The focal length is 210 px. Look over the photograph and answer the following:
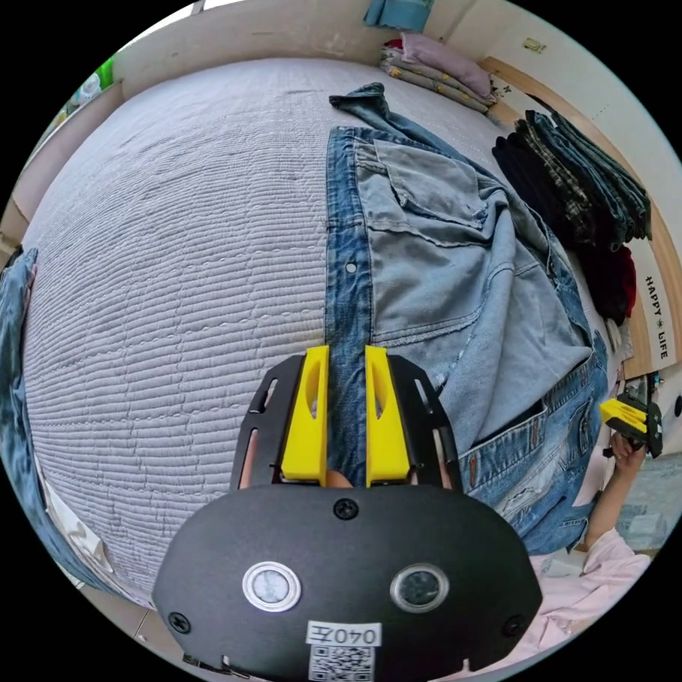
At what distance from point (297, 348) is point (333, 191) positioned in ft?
0.663

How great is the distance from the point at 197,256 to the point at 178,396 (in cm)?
13.6

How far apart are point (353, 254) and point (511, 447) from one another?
26.6 centimetres

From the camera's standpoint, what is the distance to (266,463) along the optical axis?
63mm

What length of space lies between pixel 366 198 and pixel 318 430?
26.3 cm

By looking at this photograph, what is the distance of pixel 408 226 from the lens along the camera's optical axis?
21.7 centimetres

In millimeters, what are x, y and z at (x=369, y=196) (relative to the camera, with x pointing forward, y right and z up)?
(230, 34, 184)

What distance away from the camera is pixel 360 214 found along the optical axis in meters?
0.215

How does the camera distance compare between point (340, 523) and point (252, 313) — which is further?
point (252, 313)

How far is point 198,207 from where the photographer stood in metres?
0.191

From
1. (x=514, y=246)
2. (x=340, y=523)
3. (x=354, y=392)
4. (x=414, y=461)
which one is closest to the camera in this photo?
(x=340, y=523)

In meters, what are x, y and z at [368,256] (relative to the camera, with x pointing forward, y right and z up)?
(0.198, 0.027, 0.084)

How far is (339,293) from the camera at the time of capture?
0.619 feet

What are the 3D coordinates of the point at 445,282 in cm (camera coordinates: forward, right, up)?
(20.3, 11.1, 6.3)

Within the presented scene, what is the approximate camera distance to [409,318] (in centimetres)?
18.5

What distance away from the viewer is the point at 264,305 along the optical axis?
0.179 meters

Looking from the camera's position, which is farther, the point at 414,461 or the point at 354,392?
the point at 354,392

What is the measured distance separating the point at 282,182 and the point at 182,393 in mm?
261

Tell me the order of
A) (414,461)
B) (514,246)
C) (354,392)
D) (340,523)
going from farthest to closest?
(514,246) → (354,392) → (414,461) → (340,523)

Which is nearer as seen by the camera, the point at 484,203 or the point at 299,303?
the point at 299,303

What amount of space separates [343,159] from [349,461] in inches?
14.80

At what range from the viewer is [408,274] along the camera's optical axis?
20.2cm

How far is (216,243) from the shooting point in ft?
0.605
